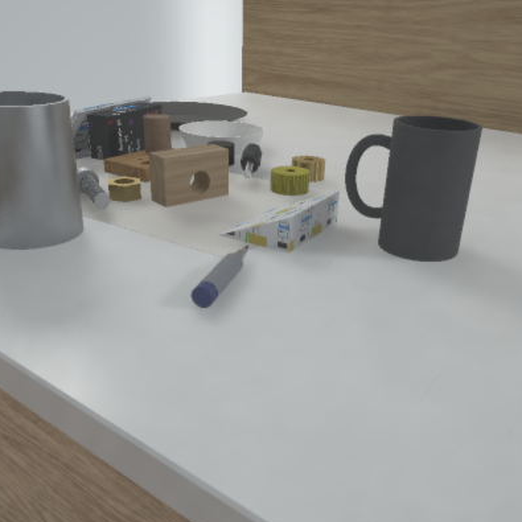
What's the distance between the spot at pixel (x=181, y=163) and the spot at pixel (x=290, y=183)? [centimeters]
12.3
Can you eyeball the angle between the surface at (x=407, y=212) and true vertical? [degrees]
0
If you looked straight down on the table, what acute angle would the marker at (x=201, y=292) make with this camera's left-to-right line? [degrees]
73
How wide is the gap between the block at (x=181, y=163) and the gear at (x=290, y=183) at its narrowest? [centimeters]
5.1
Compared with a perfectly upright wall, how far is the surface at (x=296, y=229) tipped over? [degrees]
0
